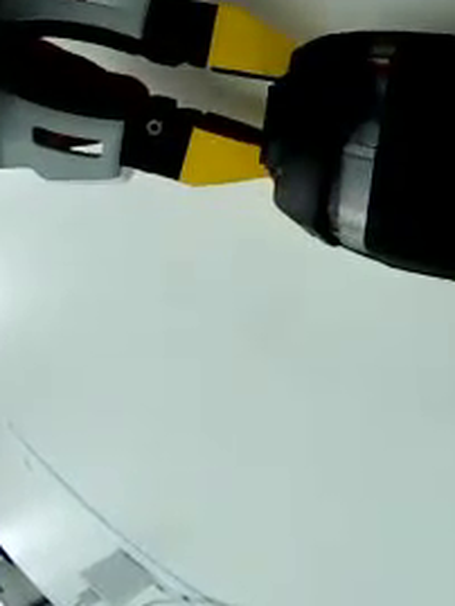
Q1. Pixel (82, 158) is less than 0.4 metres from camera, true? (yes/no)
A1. Yes

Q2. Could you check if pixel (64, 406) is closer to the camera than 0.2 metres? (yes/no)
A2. No

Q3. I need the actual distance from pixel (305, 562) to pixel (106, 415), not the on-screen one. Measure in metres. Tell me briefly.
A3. Approximately 0.164 metres.

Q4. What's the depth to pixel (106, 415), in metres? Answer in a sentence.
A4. The depth is 0.333 metres.

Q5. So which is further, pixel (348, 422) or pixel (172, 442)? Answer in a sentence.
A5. Pixel (172, 442) sits farther back.

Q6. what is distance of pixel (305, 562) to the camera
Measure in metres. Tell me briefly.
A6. Depth: 0.257 metres.

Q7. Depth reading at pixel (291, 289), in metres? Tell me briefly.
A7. Roughly 0.198 metres from the viewpoint.

